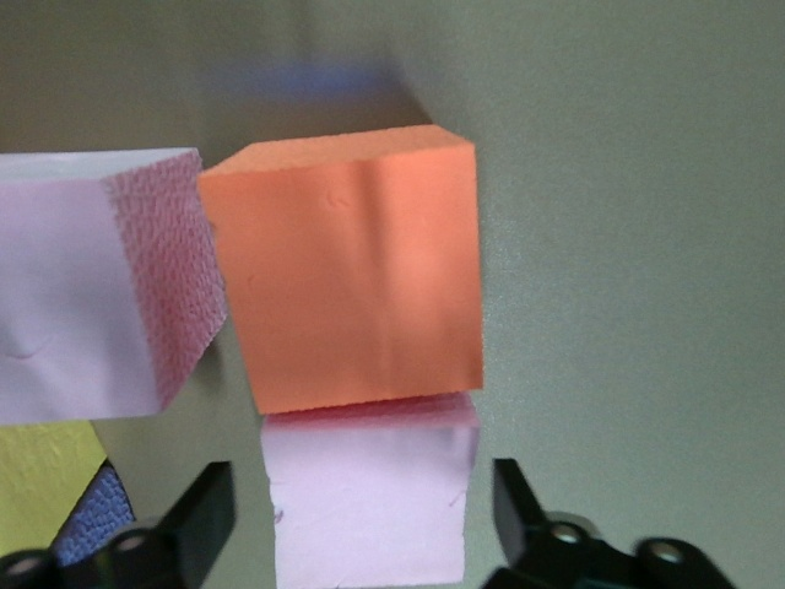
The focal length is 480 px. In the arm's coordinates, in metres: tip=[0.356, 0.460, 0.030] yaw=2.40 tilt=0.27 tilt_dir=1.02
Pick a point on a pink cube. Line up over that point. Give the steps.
Pink cube: at (368, 503)
Going straight down, the gripper lands at: (364, 469)
Gap right in the picture ≈ 0.001 m
Gap up in the picture ≈ 0.015 m, ignoring height (the point only appears below the landing spot because of the viewpoint)
Picture right, in the arm's axes = (cos(yaw), sin(yaw)) = (cos(2.40), sin(2.40)) = (-0.737, 0.675)
Picture up, in the arm's axes = (-sin(yaw), cos(yaw)) = (-0.675, -0.737)
Move = gap right · picture right + gap up · picture up = 0.001 · (-0.737, 0.675) + 0.015 · (-0.675, -0.737) = (-0.011, -0.010) m
Target = tip + move = (0.356, 0.460) + (-0.011, -0.010) = (0.345, 0.450) m
Distance to move = √((-0.011)² + (-0.010)²) = 0.015 m
Lined up already (within 0.02 m)? 0.015 < 0.02, so yes
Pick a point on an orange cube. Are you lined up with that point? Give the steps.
Orange cube: at (350, 276)
Going straight down, the gripper lands at: (364, 469)
Gap right in the picture ≈ -0.001 m
Gap up in the picture ≈ 0.081 m
Picture right, in the arm's axes = (cos(yaw), sin(yaw)) = (cos(2.40), sin(2.40)) = (-0.737, 0.675)
Picture up, in the arm's axes = (-sin(yaw), cos(yaw)) = (-0.675, -0.737)
Move = gap right · picture right + gap up · picture up = -0.001 · (-0.737, 0.675) + 0.081 · (-0.675, -0.737) = (-0.054, -0.060) m
Target = tip + move = (0.356, 0.460) + (-0.054, -0.060) = (0.302, 0.400) m
Distance to move = √((-0.054)² + (-0.060)²) = 0.081 m
Lined up (within 0.02 m)? 0.081 ≥ 0.02, so no
